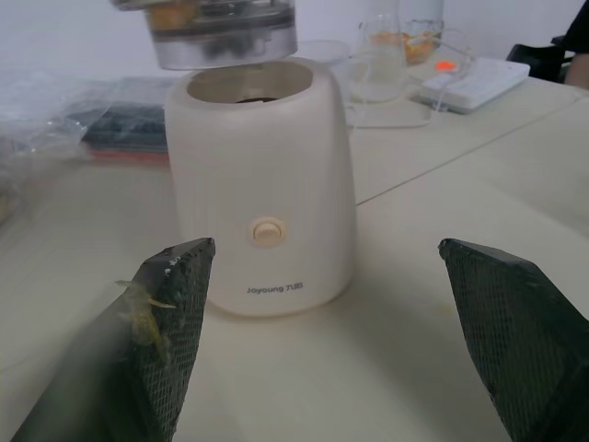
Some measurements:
Q1. How far does the spot at (372, 291) lie from the point of view of this shot?
(a) 13.7 centimeters
(b) 27.8 centimeters
A1. b

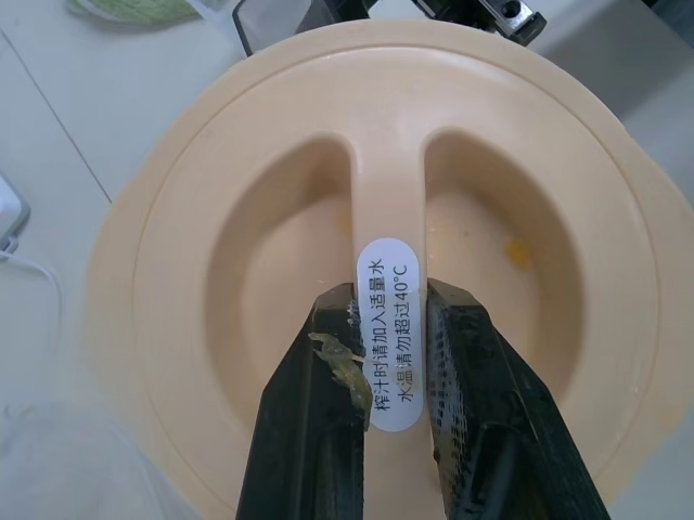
Q2. How far does the spot at (580, 395) lie from the point of view of this shot?
(a) 5.7 centimeters
(b) 9.5 centimeters
(c) 16.0 centimeters
A2. b

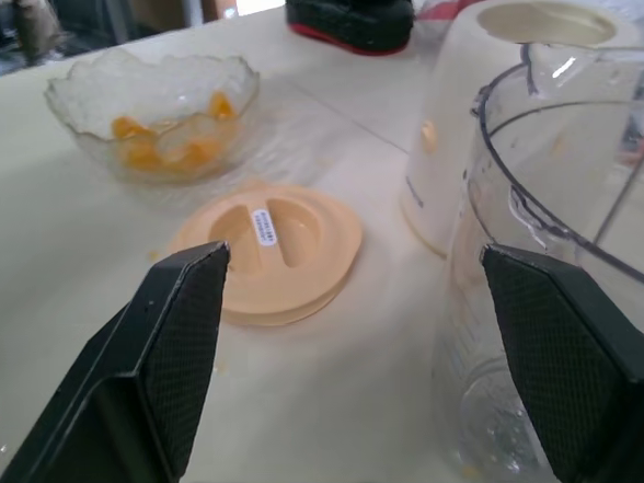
Q3. How far does the spot at (632, 328) lie from the point of view of this shot?
(a) 6.5 centimeters
(b) 9.1 centimeters
A3. a

